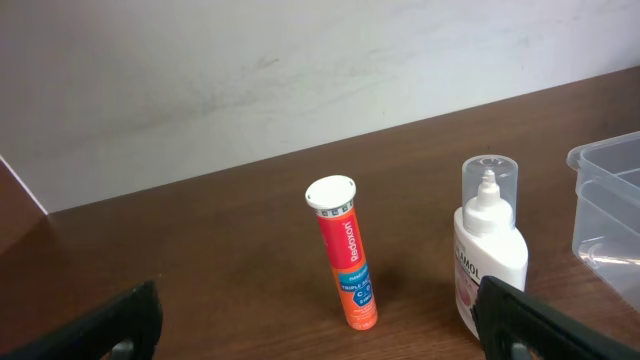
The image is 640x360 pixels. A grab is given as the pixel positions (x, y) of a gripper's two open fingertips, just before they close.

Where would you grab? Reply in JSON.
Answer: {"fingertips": [[320, 242], [355, 205]]}

